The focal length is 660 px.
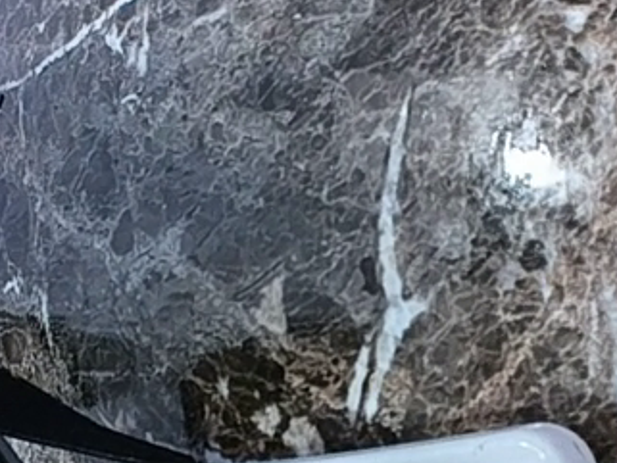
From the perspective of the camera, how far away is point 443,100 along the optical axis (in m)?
0.135

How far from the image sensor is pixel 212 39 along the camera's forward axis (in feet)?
0.652

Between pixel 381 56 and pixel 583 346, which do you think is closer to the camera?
pixel 583 346

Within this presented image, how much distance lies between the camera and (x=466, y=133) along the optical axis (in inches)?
5.12

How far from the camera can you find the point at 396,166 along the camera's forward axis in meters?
0.142

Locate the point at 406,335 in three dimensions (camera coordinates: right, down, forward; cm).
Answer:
(2.1, 2.2, 13.6)

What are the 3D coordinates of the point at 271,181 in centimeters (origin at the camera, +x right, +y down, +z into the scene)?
(-0.9, -1.3, 17.2)

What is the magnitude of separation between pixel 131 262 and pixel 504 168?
141 millimetres

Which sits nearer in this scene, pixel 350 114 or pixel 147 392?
pixel 350 114

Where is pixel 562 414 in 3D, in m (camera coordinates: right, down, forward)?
(0.046, 0.031, 0.108)

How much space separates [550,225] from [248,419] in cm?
9.6

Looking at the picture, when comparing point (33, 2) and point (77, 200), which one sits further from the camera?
point (33, 2)

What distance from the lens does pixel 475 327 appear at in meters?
0.124

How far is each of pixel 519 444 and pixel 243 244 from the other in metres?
0.098

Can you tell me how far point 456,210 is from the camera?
13.1 centimetres

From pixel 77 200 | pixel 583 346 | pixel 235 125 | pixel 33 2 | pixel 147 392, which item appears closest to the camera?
pixel 583 346

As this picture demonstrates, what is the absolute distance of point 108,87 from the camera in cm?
24.9

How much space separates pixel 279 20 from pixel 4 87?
24.8cm

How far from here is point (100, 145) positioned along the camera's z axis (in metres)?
0.249

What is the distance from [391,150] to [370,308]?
35 mm

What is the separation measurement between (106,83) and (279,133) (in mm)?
113

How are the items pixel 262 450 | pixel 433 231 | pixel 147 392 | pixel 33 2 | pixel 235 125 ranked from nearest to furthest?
1. pixel 433 231
2. pixel 262 450
3. pixel 235 125
4. pixel 147 392
5. pixel 33 2

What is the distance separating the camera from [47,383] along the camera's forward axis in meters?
0.271
